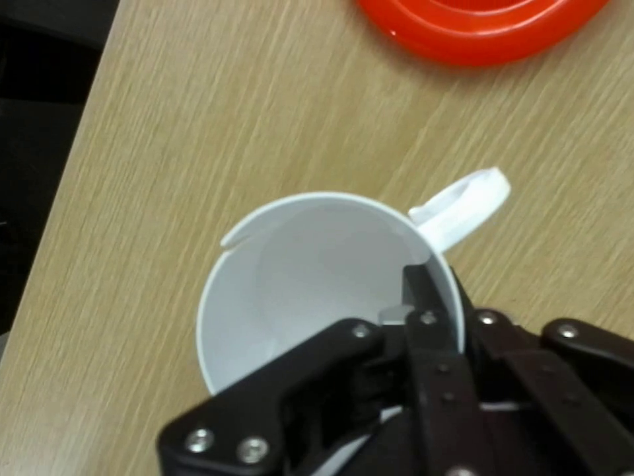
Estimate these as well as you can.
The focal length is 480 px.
pixel 490,340 distance to camera: 11.6 cm
pixel 465,434 → pixel 102,331 length: 25.8 cm
measured depth of the cup at 319,276: 19.8 cm
closer to camera (pixel 549,80 vs pixel 17,102): Pixel 549,80
